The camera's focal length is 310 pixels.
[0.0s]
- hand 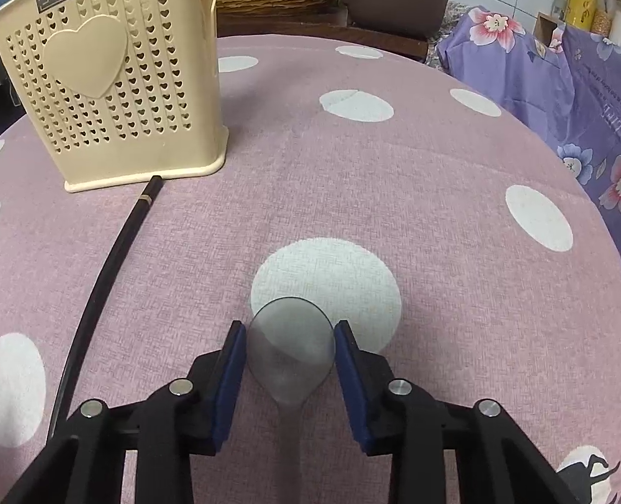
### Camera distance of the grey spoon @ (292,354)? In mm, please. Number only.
119

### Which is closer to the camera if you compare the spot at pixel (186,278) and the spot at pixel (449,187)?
spot at pixel (186,278)

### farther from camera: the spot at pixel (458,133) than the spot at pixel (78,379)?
Yes

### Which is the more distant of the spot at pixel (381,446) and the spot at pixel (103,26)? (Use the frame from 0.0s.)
spot at pixel (103,26)

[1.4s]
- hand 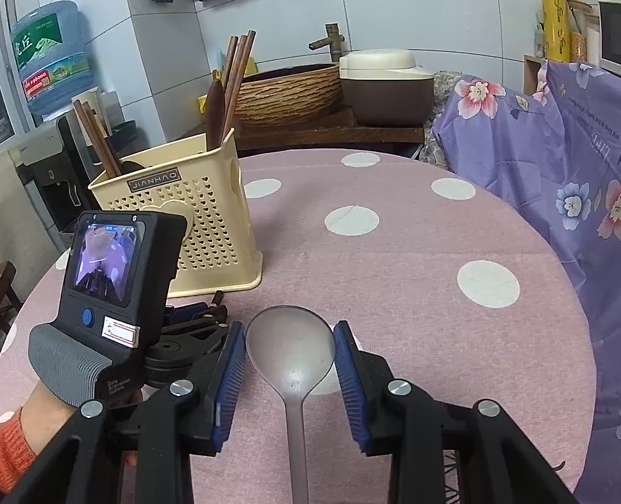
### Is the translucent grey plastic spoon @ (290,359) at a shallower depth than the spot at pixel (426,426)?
No

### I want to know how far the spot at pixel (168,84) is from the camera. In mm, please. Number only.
873

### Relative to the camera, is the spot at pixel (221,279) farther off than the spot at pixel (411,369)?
Yes

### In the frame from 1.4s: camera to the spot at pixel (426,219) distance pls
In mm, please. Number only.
380

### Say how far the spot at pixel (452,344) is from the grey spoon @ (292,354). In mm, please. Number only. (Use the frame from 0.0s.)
77

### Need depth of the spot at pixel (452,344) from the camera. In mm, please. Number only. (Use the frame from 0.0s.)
132

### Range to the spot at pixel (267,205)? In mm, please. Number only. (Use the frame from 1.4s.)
465

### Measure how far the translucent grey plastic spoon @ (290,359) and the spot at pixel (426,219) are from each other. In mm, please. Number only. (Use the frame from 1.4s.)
316

